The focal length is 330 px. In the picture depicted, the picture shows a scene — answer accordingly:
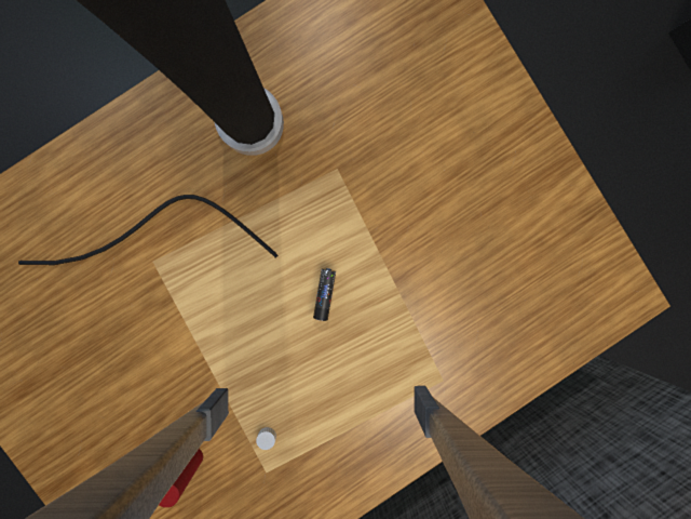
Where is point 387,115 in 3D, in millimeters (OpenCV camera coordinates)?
(59, -204, 461)

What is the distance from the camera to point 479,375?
0.480 meters

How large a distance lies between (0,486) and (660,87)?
8.645 feet

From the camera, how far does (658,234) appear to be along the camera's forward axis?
3.790 ft

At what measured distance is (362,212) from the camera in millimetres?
465

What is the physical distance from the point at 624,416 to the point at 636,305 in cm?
26.5

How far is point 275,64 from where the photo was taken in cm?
45.3

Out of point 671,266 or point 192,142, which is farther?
point 671,266

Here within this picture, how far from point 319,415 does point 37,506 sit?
133.7 centimetres

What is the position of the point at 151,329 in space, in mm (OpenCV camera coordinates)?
(-273, 98, 459)

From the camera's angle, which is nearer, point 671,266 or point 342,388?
point 342,388

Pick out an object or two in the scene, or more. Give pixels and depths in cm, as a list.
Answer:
- cap (266, 438): 45.9 cm
- battery (324, 294): 44.5 cm
- cylinder (181, 481): 40.6 cm

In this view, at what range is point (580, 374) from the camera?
29.59 inches

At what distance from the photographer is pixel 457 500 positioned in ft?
2.148

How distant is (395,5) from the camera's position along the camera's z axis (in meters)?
0.457

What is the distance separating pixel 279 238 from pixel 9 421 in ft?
1.491

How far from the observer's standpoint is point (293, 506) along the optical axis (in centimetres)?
47.6

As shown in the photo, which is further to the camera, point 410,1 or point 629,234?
point 629,234
